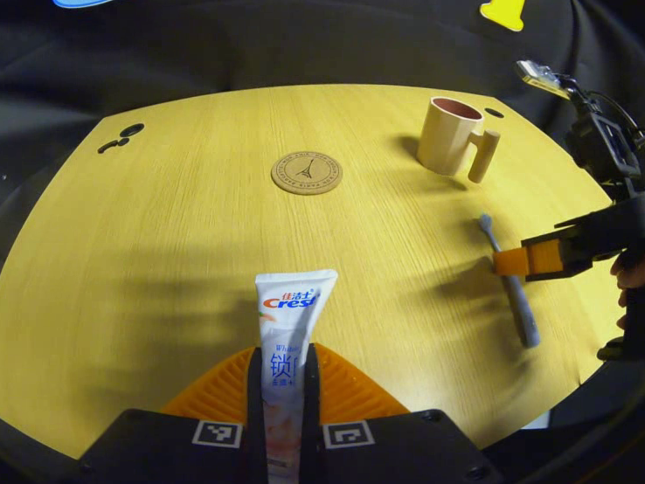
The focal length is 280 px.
[request] If this photo is mirrored horizontally, which side of the toothpaste tube will the cup be on, right or left?
[reply] left
[request] To slide the cup toward the toothpaste tube, which way should I push it, right or left, from the camera's view?
[reply] left
[request] Trimming the picture strip by strip from its bottom, does the cup survive longer than the toothpaste tube?
[reply] yes
